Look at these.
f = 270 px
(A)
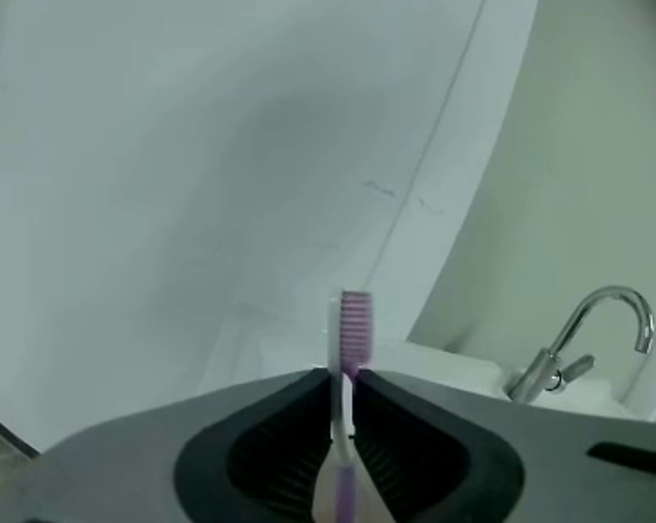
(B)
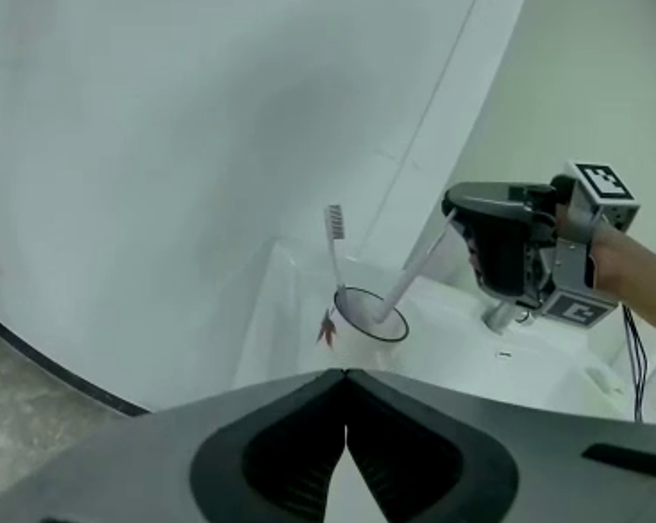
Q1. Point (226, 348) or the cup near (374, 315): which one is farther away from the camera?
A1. Point (226, 348) is the farther one.

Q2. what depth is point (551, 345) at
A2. Its depth is about 58.6 cm.

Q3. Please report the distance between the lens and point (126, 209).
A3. About 46.8 cm from the camera.

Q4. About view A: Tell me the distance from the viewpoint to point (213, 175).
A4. The depth is 31.1 cm.

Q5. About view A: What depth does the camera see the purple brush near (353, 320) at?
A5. The depth is 10.6 cm.

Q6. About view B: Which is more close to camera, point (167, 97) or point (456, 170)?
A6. It looks like point (167, 97) is nearer.

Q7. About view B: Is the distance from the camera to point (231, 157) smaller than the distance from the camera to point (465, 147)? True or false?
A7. true

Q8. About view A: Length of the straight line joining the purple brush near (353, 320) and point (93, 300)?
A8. The distance is about 43.5 cm.

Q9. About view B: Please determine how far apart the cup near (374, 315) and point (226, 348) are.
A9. roughly 46.5 cm

